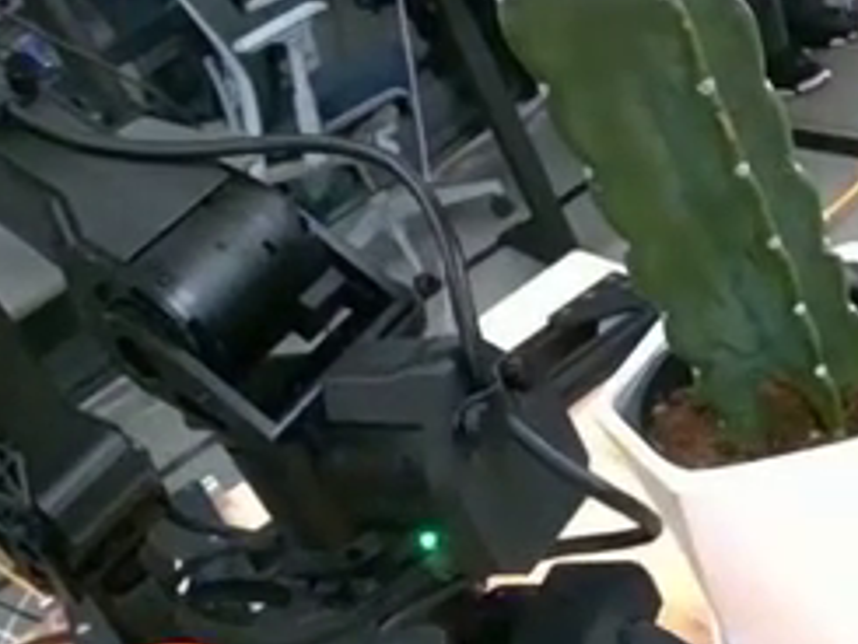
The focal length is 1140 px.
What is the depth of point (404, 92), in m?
3.087
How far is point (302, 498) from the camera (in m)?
0.416
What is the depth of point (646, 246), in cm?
38.0
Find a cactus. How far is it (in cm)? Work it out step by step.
Position in the image: (628, 22)
Endpoints: (590, 163), (774, 95)
Size in pixels = √((774 − 590)² + (163 − 95)²) = 196 px
True size ≈ 5.9 cm
Depth = focal length × true size ÷ size in pixels = 1140 × 5.9 ÷ 196 = 34.3 cm
